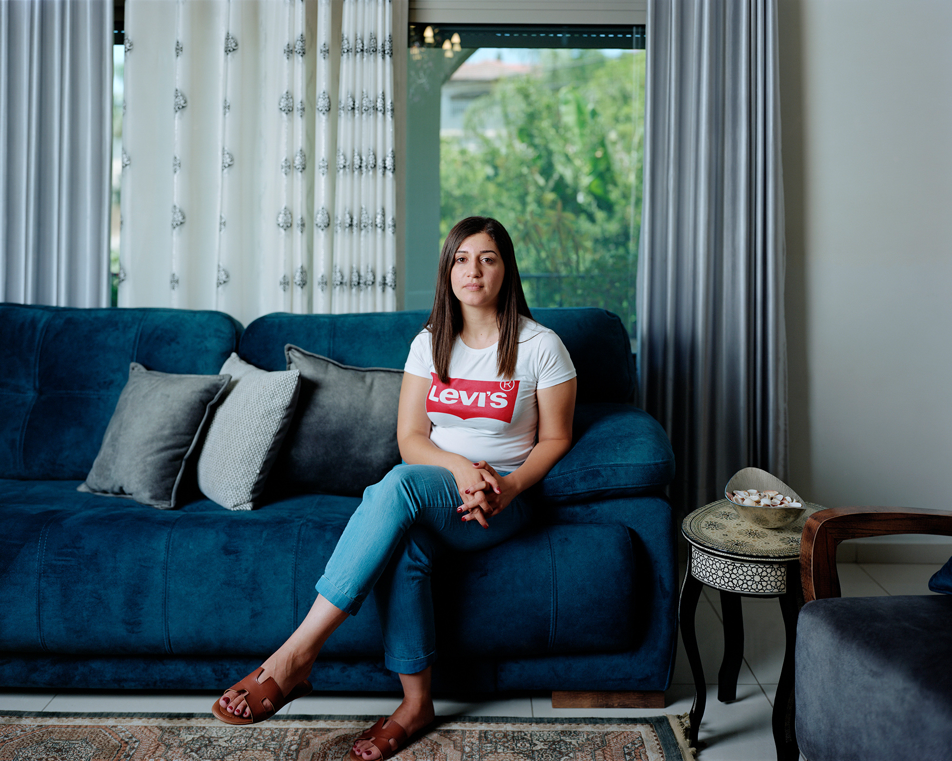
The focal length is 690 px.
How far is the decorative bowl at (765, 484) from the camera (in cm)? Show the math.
Opposite edges: (732, 475), (792, 522)
Physical span ≈ 16.5 cm
Apparent span = √((792 − 732)² + (522 − 475)²) = 76 px
Depth = focal length × physical span ÷ apparent span = 690 × 16.5 ÷ 76 = 149.8 cm
